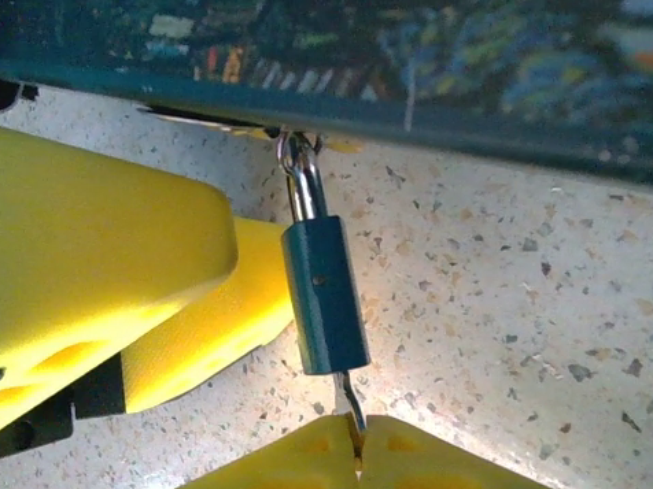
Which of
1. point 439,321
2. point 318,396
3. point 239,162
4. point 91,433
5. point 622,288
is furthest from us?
point 91,433

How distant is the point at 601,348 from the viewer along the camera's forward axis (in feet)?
0.326

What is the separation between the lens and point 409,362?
128 mm

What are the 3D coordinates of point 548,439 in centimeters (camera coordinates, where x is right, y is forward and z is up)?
(4.5, 10.6, -3.9)

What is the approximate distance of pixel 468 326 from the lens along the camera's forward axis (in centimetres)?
11.8

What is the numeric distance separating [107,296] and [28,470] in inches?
10.35

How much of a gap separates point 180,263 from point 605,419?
8.3cm

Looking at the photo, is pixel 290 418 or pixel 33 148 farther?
pixel 290 418

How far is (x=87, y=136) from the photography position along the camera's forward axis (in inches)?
9.26

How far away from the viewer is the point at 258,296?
127 mm

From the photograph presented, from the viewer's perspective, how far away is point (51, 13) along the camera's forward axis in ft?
0.273

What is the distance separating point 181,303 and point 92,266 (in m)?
0.015

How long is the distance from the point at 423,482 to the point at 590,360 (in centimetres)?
4.9

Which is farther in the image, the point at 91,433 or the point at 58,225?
the point at 91,433

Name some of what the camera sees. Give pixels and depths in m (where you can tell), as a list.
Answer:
- painted blue tin (460,22)
- thin key (349,399): 0.089 m
- small bluish-grey padlock (323,303): 0.082 m

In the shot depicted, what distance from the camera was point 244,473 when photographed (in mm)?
72

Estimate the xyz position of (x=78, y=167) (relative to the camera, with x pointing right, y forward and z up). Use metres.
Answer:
(-0.034, 0.076, 0.011)

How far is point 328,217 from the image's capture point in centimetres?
8.6
